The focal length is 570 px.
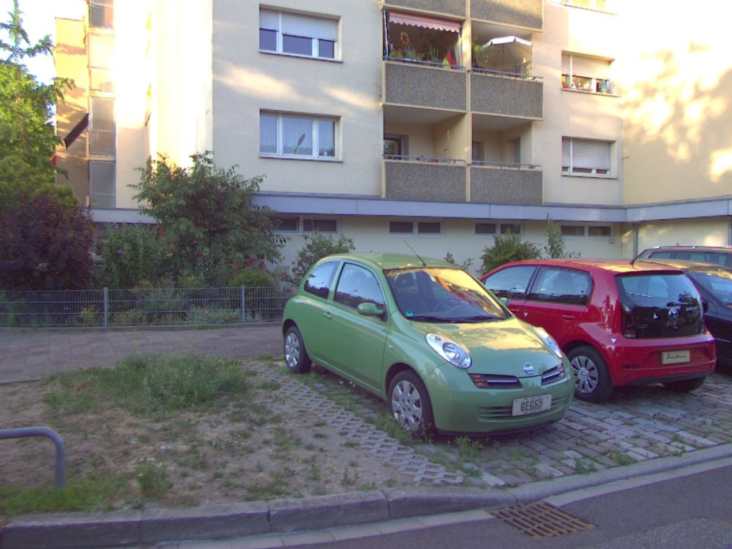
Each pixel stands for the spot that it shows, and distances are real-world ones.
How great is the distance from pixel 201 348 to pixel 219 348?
0.42 meters

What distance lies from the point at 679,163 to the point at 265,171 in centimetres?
1324

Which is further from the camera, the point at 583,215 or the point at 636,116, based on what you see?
the point at 636,116

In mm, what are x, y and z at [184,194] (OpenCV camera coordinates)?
(-4126, -1754, 12541)

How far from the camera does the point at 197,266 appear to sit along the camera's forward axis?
41.4 feet

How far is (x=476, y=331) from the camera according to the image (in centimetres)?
527

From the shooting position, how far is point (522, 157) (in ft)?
66.0

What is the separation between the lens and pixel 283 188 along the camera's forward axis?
15453mm

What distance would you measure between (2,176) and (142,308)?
9.07 meters

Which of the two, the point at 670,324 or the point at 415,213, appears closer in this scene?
the point at 670,324

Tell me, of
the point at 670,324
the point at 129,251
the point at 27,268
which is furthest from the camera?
the point at 129,251

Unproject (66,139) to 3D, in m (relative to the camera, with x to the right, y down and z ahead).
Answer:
(-14.81, -6.39, 26.55)

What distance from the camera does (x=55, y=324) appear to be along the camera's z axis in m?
10.3

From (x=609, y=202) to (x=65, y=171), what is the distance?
24083 millimetres

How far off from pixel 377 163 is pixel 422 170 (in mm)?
1345

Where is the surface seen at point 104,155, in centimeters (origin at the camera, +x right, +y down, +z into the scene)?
(-1169, -511, 2421)

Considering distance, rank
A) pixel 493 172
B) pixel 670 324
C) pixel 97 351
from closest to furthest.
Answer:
1. pixel 670 324
2. pixel 97 351
3. pixel 493 172

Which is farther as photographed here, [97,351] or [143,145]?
[143,145]

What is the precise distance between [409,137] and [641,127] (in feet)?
26.1

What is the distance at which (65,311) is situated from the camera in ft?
35.5

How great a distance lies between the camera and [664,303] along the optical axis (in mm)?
6566

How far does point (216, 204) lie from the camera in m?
12.7

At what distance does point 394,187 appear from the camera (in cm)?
1658
